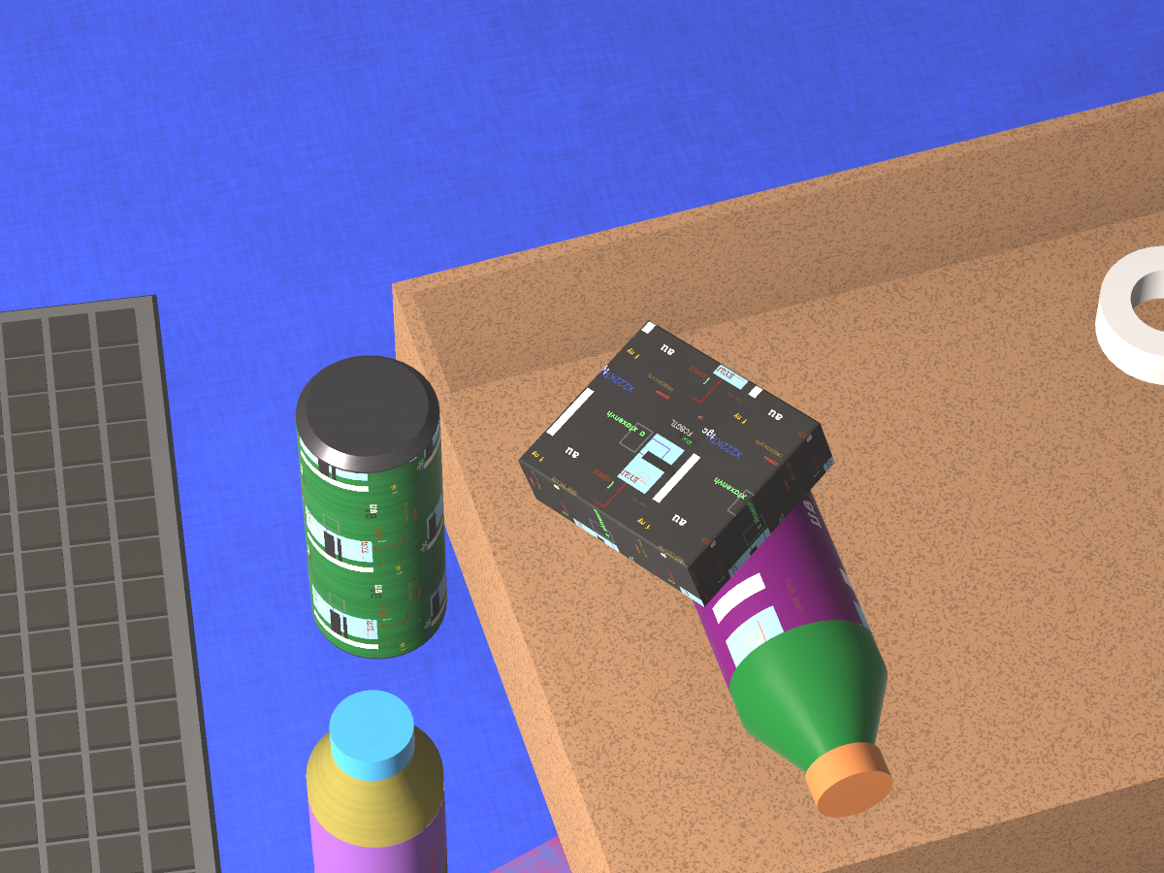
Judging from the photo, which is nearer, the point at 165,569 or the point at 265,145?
the point at 165,569

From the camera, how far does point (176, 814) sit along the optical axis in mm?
1623

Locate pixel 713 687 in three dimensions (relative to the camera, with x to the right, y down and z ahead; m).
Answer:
(0.051, 0.097, 1.671)

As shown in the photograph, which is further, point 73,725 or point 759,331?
point 759,331

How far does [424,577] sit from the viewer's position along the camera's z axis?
64.87 inches

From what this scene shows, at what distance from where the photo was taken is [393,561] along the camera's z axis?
1.63 metres

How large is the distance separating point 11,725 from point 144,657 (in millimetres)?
58

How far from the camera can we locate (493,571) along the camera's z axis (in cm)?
162.9

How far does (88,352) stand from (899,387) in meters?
0.33

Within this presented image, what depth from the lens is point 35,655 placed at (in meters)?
1.66

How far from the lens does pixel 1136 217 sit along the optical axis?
1.81 m

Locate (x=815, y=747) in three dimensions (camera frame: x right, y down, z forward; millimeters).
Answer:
(87, 115, 1609)

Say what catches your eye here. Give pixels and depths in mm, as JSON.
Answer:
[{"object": "can", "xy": [372, 505], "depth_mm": 1595}, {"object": "box", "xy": [677, 462], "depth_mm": 1631}]

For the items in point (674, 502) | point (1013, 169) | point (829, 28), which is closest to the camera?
point (674, 502)

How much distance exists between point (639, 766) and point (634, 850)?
0.04 m

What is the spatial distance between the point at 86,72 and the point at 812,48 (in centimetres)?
31.2

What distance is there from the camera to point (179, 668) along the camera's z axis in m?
1.67

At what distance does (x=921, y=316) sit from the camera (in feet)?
5.83
